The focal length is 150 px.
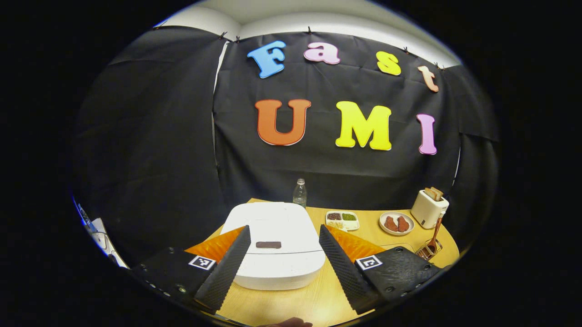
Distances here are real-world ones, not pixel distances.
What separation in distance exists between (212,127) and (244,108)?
237 millimetres

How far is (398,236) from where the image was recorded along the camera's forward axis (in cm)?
42.2

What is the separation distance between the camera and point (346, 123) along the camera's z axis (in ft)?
2.376

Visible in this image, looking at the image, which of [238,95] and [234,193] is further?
[234,193]

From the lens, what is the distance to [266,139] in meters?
0.806

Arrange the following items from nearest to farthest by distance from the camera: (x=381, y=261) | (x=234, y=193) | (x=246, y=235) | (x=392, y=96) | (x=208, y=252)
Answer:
1. (x=381, y=261)
2. (x=208, y=252)
3. (x=246, y=235)
4. (x=392, y=96)
5. (x=234, y=193)

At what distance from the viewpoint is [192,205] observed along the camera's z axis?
683mm

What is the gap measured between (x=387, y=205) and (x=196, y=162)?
121.3 centimetres

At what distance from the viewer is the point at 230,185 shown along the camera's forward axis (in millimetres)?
907

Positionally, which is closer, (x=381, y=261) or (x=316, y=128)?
(x=381, y=261)

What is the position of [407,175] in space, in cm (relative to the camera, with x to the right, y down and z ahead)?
(73.3, 6.5, 69.6)

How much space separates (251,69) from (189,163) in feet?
2.473

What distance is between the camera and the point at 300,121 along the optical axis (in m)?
0.766

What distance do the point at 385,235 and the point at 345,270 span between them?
0.590m

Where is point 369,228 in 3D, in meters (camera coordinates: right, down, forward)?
(0.353, 0.319, 0.525)

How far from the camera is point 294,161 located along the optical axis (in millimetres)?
815

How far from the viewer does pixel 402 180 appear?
0.712 meters
